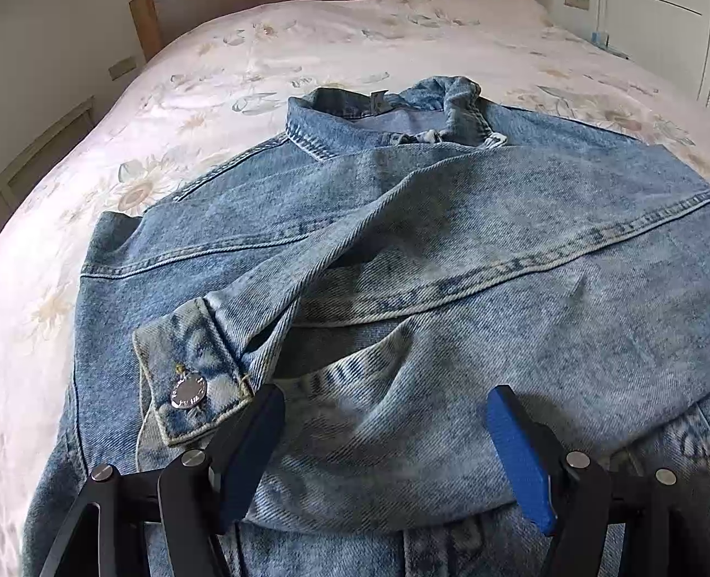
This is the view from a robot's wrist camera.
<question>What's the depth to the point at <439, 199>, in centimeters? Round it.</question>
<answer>17 centimeters.</answer>
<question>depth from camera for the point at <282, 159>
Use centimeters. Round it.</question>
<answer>25 centimeters.</answer>
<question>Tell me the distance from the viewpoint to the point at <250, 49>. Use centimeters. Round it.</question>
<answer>68 centimeters.</answer>
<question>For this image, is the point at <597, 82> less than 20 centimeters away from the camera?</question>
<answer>Nope.</answer>
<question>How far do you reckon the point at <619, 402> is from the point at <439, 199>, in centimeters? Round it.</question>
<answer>13 centimeters.</answer>
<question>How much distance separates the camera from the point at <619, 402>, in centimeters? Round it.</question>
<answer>10 centimeters.</answer>
